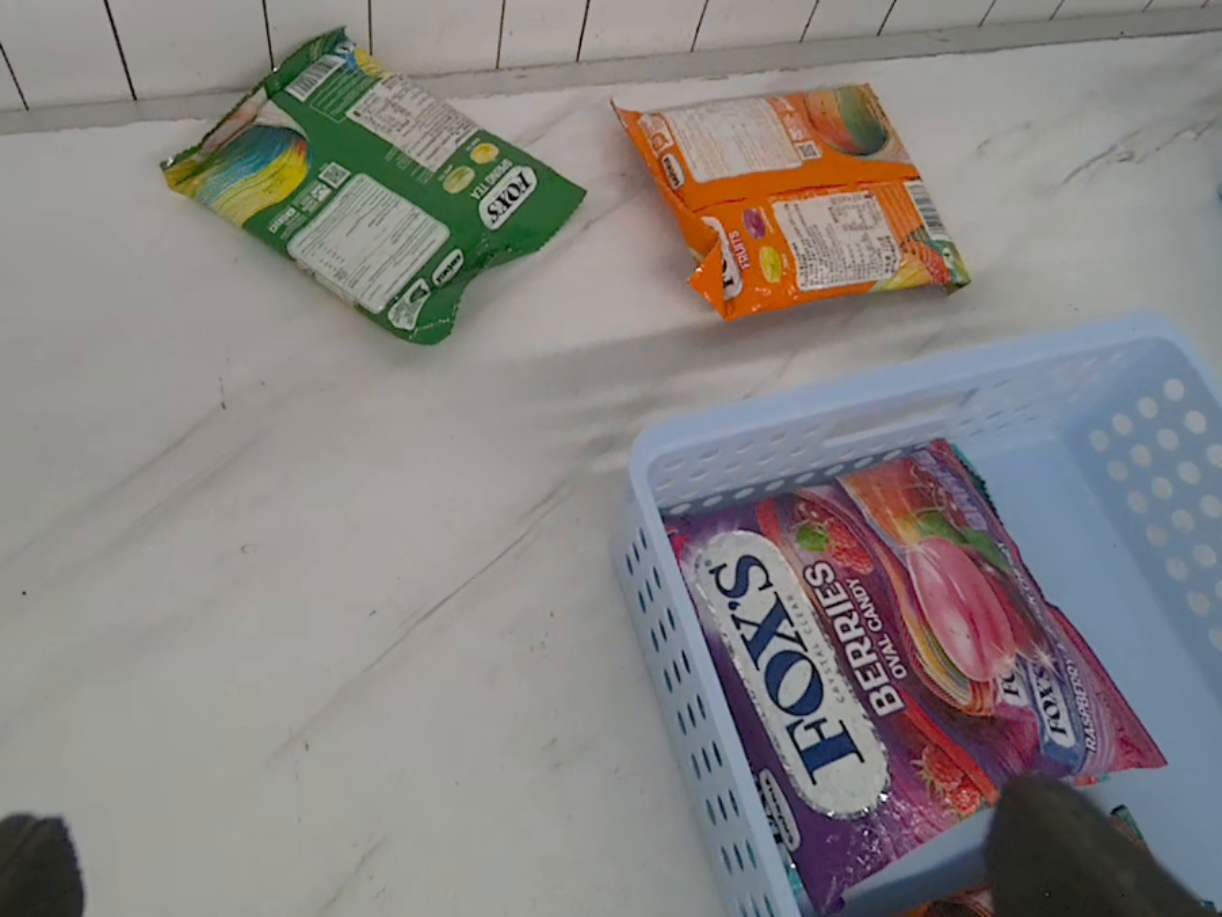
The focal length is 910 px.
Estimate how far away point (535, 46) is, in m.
0.536
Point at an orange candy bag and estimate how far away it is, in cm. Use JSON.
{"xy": [791, 184], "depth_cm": 47.3}
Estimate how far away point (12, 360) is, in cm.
41.3
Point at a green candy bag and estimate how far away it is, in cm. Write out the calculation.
Pixel: (348, 168)
Edges: (243, 100), (492, 264)
Apparent size = sqrt((492 - 243)**2 + (264 - 100)**2) = 298 px
Real size ~ 15.7 cm
Depth = focal length * real size / apparent size = 910 * 15.7 / 298 = 47.9 cm
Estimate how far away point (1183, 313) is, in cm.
50.0
